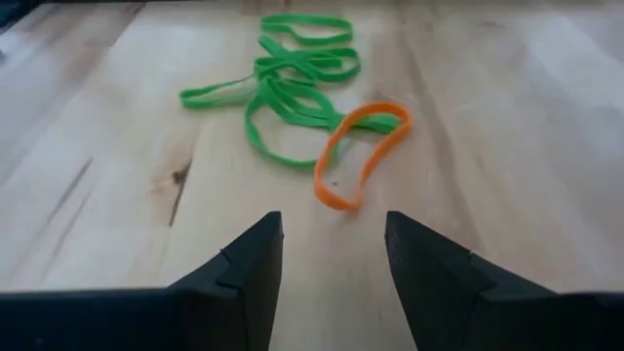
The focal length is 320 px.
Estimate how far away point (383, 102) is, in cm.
17.5
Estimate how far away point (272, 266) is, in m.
0.083
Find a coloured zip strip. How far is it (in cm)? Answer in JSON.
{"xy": [330, 199], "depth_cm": 13.4}
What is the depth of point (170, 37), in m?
0.242
